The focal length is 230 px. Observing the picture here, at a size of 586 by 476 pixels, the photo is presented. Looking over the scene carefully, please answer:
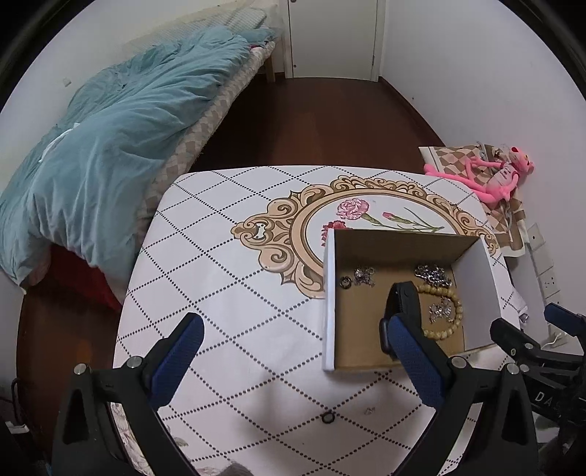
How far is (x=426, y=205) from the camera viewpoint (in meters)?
0.300

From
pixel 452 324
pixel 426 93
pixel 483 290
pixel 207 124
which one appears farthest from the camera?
pixel 426 93

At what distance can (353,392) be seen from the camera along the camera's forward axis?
18.6 cm

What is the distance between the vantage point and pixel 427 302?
225 millimetres

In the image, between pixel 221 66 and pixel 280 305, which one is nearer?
pixel 280 305

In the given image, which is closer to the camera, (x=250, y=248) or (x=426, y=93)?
(x=250, y=248)

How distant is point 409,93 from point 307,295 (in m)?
1.834

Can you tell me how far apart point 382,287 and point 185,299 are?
0.231 metres

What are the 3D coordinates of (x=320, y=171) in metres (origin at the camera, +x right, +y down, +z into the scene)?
(0.041, -0.123, 0.341)

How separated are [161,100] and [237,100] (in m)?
1.518

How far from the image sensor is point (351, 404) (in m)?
0.180

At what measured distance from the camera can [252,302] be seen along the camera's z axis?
0.789 ft

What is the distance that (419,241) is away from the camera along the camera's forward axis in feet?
0.670

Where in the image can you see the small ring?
[327,417]

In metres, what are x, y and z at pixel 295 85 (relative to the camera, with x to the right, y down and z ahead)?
(0.011, -1.462, 1.631)

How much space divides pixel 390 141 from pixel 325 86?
98.1cm

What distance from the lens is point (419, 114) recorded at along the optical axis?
1200 mm

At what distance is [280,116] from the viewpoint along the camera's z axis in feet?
4.250
